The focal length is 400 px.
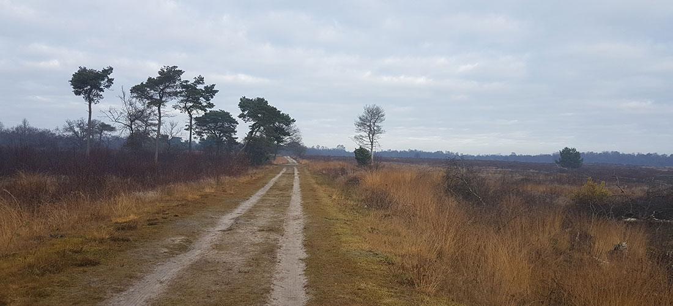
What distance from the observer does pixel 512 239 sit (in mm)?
9039

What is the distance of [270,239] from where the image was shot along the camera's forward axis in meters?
9.16

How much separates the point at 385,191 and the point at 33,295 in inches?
560

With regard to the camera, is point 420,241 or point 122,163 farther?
point 122,163

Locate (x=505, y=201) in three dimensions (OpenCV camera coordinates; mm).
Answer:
(6082, 1749, 14289)

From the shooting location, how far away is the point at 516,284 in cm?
663

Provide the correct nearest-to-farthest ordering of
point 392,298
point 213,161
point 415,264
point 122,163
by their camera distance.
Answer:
point 392,298 → point 415,264 → point 122,163 → point 213,161

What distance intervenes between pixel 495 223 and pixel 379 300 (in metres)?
7.19

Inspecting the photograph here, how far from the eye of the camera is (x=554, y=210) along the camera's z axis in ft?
48.2

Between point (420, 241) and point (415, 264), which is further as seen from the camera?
point (420, 241)

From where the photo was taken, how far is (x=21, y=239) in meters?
7.41

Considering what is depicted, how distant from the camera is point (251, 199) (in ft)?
57.6

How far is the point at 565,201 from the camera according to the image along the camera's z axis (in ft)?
63.6

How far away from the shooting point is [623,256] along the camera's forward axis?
31.0 ft

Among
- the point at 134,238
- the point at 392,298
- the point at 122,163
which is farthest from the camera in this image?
the point at 122,163

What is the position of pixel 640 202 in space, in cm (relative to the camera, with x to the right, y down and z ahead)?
(1194, 196, 1562)

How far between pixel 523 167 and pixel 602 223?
6150 centimetres

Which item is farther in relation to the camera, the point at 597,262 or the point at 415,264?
the point at 597,262

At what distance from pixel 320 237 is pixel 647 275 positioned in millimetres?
6334

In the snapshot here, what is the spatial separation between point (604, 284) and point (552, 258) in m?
3.28

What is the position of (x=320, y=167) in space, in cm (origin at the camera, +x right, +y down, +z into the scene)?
(-205, 189, 5228)

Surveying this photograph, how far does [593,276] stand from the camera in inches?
261

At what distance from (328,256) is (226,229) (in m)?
3.67
